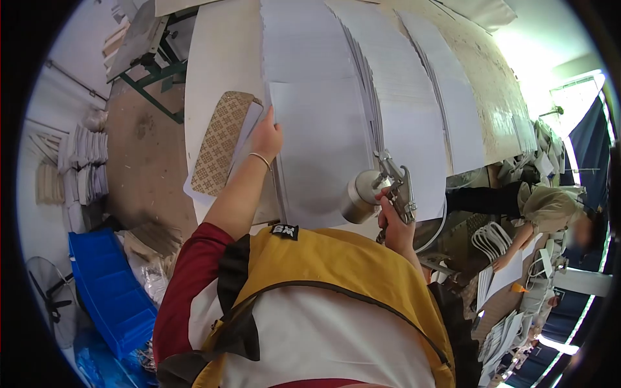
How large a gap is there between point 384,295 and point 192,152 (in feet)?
1.85

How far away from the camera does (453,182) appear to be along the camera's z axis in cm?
146.4

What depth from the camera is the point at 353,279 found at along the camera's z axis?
0.22 m

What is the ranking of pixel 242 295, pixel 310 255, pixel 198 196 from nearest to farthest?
pixel 242 295 < pixel 310 255 < pixel 198 196

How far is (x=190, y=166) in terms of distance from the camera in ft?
1.55

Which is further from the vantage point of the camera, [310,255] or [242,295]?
[310,255]

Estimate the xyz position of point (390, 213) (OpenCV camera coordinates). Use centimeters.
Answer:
(12.5, 4.2, 33.8)

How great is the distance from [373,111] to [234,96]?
0.42 m

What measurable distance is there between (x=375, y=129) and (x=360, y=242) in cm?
39.2

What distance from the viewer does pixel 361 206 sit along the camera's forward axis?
0.42 m

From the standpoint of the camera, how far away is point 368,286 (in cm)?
21.6

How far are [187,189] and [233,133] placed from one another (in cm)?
20.6

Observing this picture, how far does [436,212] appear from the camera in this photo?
0.63 m

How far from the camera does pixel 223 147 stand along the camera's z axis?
48.8cm

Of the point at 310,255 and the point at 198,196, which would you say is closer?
the point at 310,255

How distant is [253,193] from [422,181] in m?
0.51

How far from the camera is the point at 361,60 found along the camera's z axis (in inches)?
21.27

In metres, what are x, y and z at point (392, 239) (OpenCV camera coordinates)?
(0.129, 0.088, 0.330)

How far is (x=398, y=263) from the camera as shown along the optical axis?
0.26 meters

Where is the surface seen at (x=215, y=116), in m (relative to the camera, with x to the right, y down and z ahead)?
(-0.299, -0.212, 0.488)

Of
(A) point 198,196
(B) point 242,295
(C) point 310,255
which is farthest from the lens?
(A) point 198,196

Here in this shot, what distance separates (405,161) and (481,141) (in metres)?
0.55
